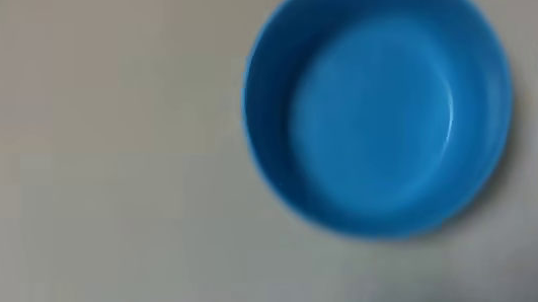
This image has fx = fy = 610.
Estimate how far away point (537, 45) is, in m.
0.317
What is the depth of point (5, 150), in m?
0.306
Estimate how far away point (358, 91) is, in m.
0.299
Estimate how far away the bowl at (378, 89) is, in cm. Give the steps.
Actual size ≈ 11.9 cm
Edges: (243, 94), (510, 107)
Apparent size = √((510 − 243)² + (107 − 94)²) = 267 px
Depth = focal length × actual size / apparent size = 610 × 11.9 / 267 = 27.2 cm
